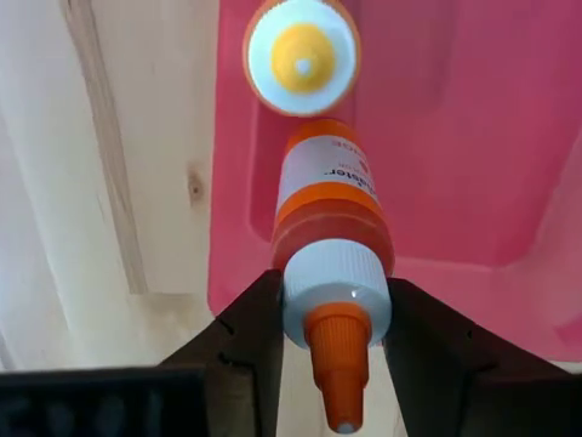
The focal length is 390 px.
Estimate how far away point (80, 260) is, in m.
0.229
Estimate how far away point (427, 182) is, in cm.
21.1
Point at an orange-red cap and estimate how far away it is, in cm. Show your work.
Location: (337, 325)
Edges: (313, 367), (367, 367)
Apparent span = 367 - 313 = 54 px
Real span ~ 1.1 cm
Depth = focal length * real span / apparent span = 390 * 1.1 / 54 = 7.9 cm
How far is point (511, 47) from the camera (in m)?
0.183
